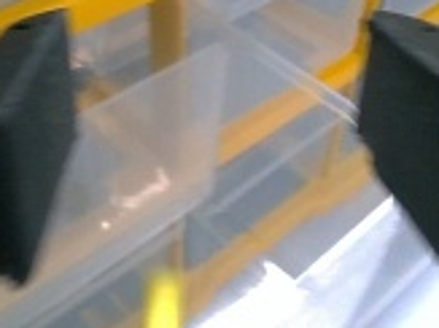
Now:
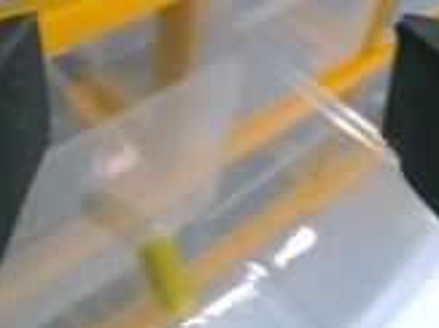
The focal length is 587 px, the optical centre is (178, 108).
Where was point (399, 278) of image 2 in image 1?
[412, 271]
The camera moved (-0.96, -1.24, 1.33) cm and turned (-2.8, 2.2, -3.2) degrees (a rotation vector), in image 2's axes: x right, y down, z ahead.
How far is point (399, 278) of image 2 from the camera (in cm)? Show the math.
Match in image 1: (412, 271)
Lens distortion: small
Without the rotation = (412, 271) rotated by (2.8, -2.2, 3.2) degrees = (375, 250)
Parallax in y = 250 - 278 = -28 px
Pixels from centre = 250 - 108 = 142 px
Depth = (focal length · move down - pixels from centre · move ahead) / parallax = (587 · (-1.24) - 142 · 1.33) / (-28) = (-727.88 - 188.86) / (-28) = -916.74 / (-28) = 32.7 cm
